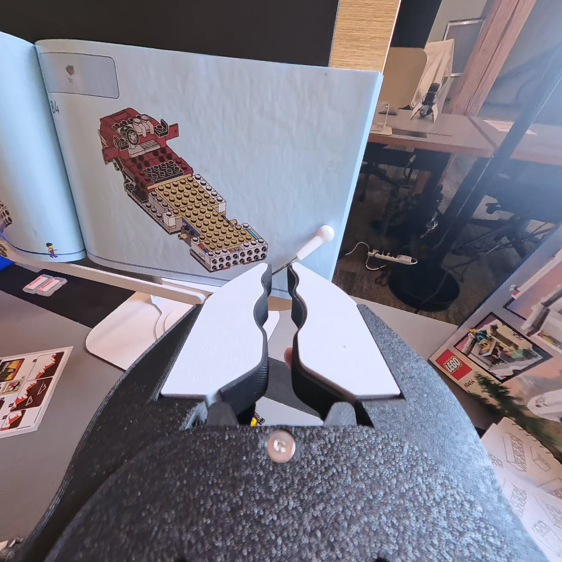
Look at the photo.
Does the point at (506, 233) or the open instruction booklet near (212, 137) sit farther from the camera?
Answer:
The point at (506, 233)
Depth estimate for the point at (400, 85), please.
Answer:
1072 millimetres
Judging by depth only, is the point at (197, 151) nearer to the viewer than the point at (523, 280)? Yes or no?
Answer:
Yes
Quick one: depth of the point at (282, 277)?
Answer:
160 millimetres
